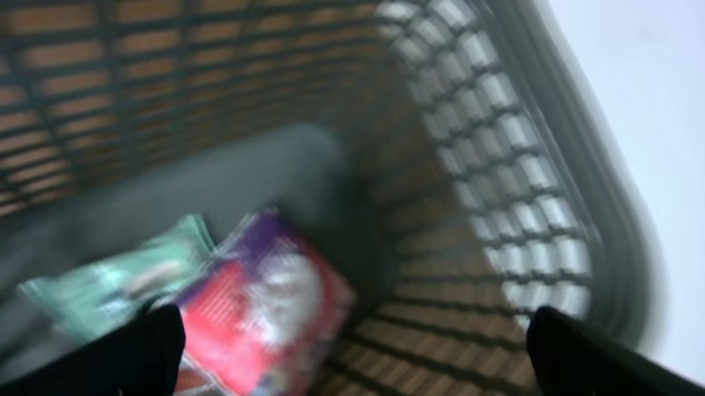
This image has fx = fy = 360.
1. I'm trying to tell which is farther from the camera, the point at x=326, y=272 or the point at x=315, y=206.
The point at x=315, y=206
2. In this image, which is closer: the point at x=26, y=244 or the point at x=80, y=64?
The point at x=80, y=64
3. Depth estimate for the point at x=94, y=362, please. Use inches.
2.5 in
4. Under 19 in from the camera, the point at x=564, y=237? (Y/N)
Y
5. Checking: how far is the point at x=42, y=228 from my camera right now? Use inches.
11.3 in
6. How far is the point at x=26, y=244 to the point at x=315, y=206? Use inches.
9.8 in
